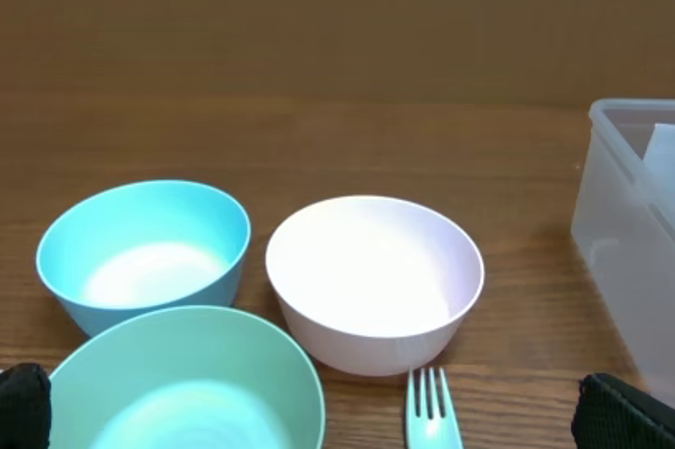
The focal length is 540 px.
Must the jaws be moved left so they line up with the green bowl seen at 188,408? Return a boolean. True
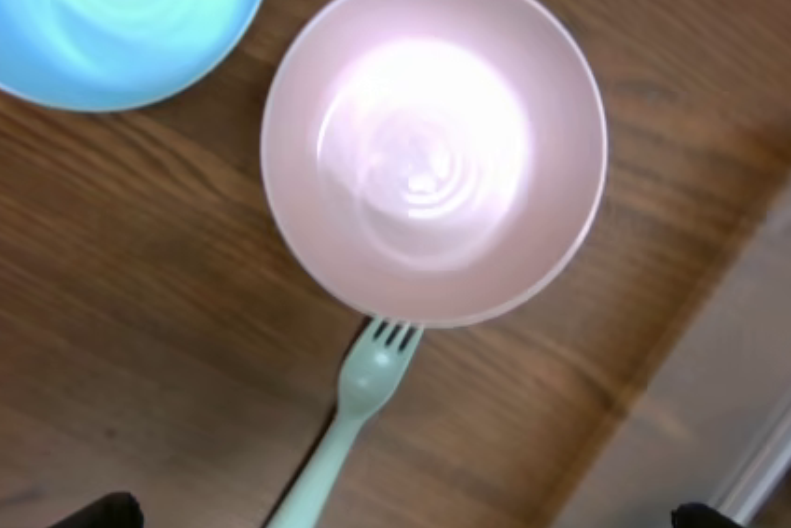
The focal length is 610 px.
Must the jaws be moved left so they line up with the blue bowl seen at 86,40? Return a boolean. True
